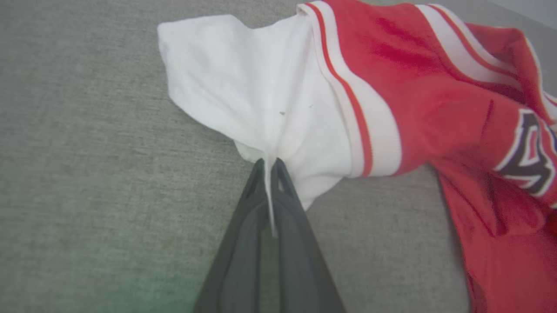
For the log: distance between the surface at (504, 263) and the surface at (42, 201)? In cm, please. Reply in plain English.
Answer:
Taking depth into account, the surface at (504, 263) and the surface at (42, 201) are 21.8cm apart.
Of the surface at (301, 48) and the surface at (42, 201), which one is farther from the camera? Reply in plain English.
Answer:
Comparing how far the surface at (42, 201) and the surface at (301, 48) are from the camera, the farther is the surface at (301, 48).
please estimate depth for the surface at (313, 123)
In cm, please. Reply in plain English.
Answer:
The range from the camera to the surface at (313, 123) is 10.5cm.
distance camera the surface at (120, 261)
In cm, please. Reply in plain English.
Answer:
The surface at (120, 261) is at a depth of 8.2cm.
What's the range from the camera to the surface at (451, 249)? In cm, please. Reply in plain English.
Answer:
The estimated depth of the surface at (451, 249) from the camera is 10.7cm.
